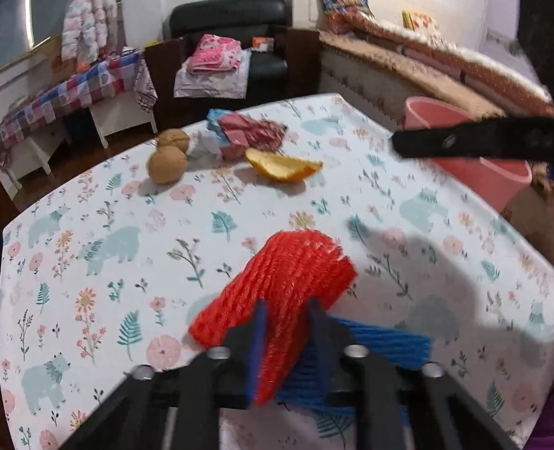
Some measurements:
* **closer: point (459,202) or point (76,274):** Point (76,274).
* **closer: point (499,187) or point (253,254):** Point (253,254).
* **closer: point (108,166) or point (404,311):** Point (404,311).
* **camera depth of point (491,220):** 7.5in.
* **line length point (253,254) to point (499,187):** 11.3in.
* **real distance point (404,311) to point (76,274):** 9.9in.
